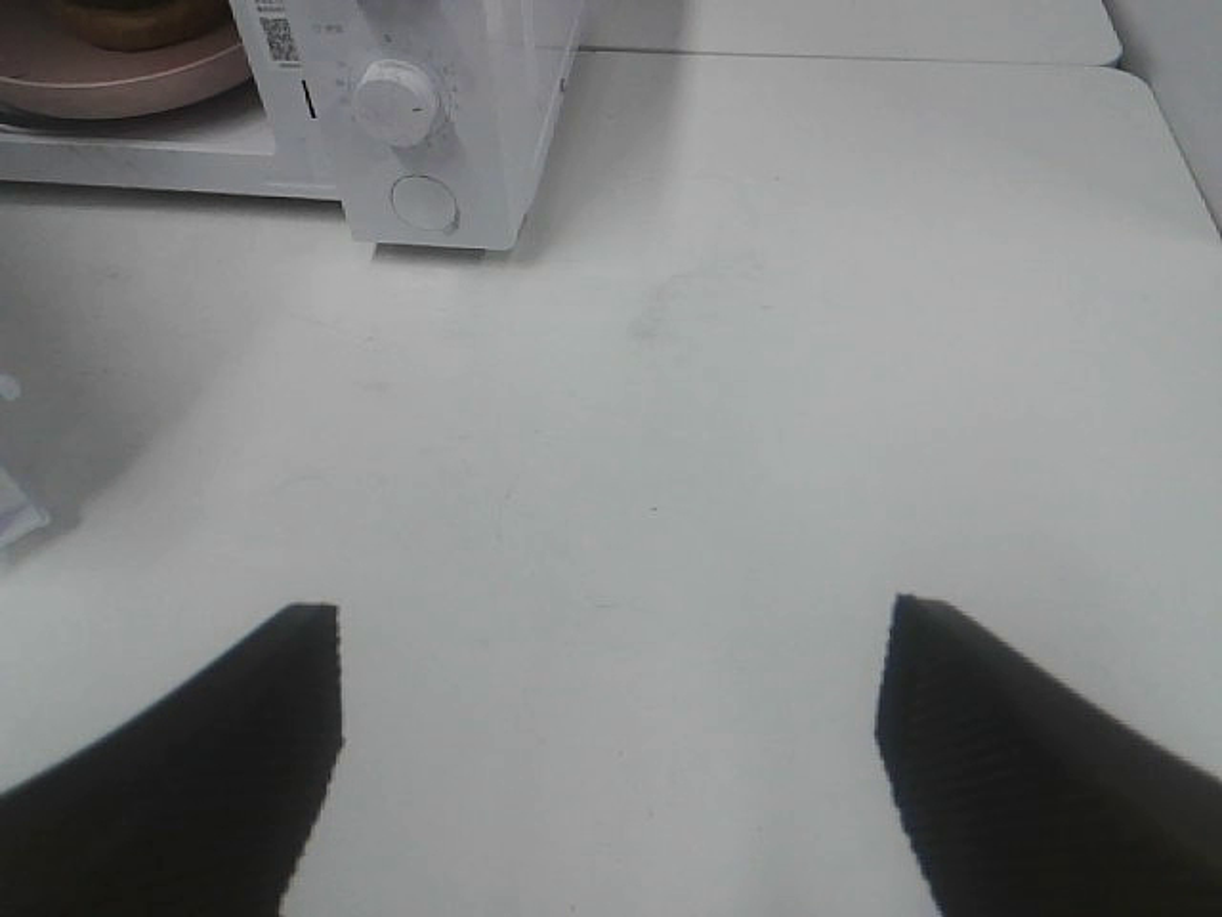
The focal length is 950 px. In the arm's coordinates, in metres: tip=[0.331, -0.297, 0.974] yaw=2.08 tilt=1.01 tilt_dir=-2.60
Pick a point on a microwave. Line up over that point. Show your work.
Microwave: pixel (449, 113)
Spot straight below the gripper: below the picture
Error right in the picture ≈ -0.079 m
Error up in the picture ≈ 0.347 m
Picture right, in the arm's axes = (cos(yaw), sin(yaw)) = (cos(2.08), sin(2.08)) = (-0.487, 0.873)
Picture up, in the arm's axes = (-sin(yaw), cos(yaw)) = (-0.873, -0.487)
Move = error right × picture right + error up × picture up = -0.079 × (-0.487, 0.873) + 0.347 × (-0.873, -0.487) = (-0.264, -0.238) m
New position = tip + move = (0.331, -0.297) + (-0.264, -0.238) = (0.067, -0.535) m
Length of the move = √((-0.264)² + (-0.238)²) = 0.355 m
Lined up before moving (within 0.02 m)? 0.355 ≥ 0.02, so no
